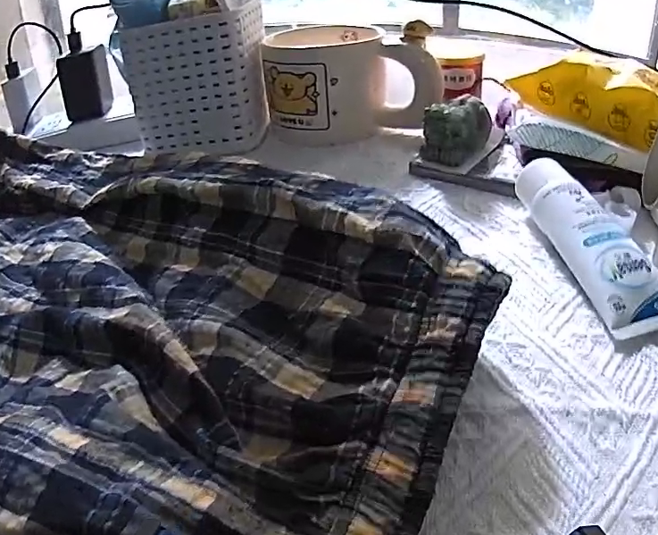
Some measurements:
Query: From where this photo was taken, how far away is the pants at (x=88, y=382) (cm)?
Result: 19
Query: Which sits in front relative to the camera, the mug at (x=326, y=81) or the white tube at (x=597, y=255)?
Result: white tube
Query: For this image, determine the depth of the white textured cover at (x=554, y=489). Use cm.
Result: 17
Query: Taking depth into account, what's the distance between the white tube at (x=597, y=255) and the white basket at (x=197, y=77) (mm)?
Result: 294
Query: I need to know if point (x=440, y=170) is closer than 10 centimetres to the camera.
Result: No.
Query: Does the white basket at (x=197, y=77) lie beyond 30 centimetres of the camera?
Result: Yes.
